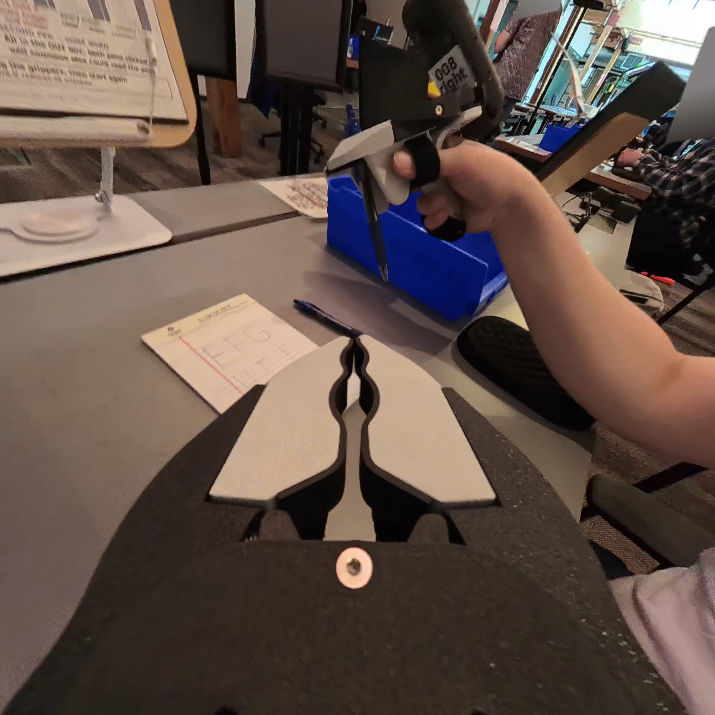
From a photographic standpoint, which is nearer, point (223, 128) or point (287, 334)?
point (287, 334)

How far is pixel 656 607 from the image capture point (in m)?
0.243

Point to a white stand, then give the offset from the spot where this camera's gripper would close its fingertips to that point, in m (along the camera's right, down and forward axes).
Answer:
[77, 232], offset (-0.361, -0.154, 0.243)

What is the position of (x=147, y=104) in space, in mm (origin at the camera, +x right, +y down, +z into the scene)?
(-231, -277, 329)

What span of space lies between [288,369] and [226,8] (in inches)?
47.71

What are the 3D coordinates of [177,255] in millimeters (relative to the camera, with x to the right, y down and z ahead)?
(-248, -141, 415)

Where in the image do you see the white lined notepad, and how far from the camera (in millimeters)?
(232, 348), 319 millimeters

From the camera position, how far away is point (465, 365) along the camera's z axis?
1.263 ft

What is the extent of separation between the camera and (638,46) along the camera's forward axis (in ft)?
14.286

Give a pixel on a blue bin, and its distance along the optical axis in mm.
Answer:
(418, 251), 417 mm

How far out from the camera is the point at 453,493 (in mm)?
65

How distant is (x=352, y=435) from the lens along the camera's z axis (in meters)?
0.281

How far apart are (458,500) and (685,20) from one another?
24.659 ft

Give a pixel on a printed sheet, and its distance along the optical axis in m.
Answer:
[305,191], 0.670 m

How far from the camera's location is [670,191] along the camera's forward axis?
141.4 cm

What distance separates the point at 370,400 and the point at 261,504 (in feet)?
0.151

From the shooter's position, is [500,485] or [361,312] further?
[361,312]

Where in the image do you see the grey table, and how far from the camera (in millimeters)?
(77,387), 256 millimeters

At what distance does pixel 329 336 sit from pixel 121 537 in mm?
317

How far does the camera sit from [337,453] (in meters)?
0.074

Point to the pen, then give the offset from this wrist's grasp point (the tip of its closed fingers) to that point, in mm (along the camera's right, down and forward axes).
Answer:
[375,232], offset (17, -107, 129)

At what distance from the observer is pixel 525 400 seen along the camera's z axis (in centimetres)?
35.6

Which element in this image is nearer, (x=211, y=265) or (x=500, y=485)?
(x=500, y=485)
